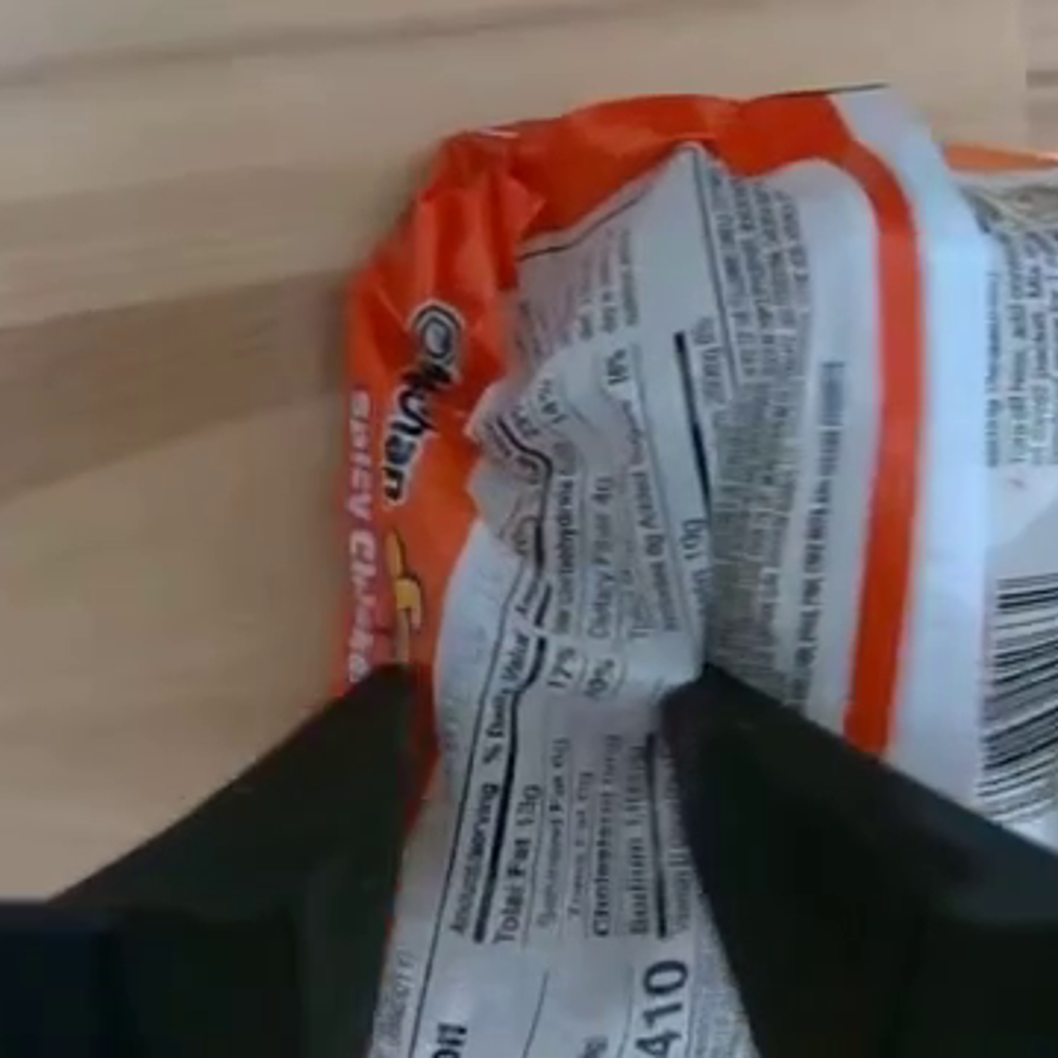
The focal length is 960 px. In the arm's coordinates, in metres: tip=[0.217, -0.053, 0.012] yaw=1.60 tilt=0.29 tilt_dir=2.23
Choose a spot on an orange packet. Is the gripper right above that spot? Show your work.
Orange packet: pixel (762, 504)
Going straight down, the gripper lands at: (554, 695)
Offset right in the image ≈ 0.016 m
Offset up in the image ≈ 0.025 m
Image right, in the arm's axes = (cos(yaw), sin(yaw)) = (cos(1.60), sin(1.60)) = (-0.029, 1.000)
Image up, in the arm's axes = (-sin(yaw), cos(yaw)) = (-1.000, -0.029)
Move = offset right × image right + offset up × image up = 0.016 × (-0.029, 1.000) + 0.025 × (-1.000, -0.029) = (-0.025, 0.015) m
Goal = tip + move = (0.217, -0.053) + (-0.025, 0.015) = (0.192, -0.038) m
Distance to move = √((-0.025)² + 0.015²) = 0.029 m
Lined up (within 0.02 m)? 0.029 ≥ 0.02, so no
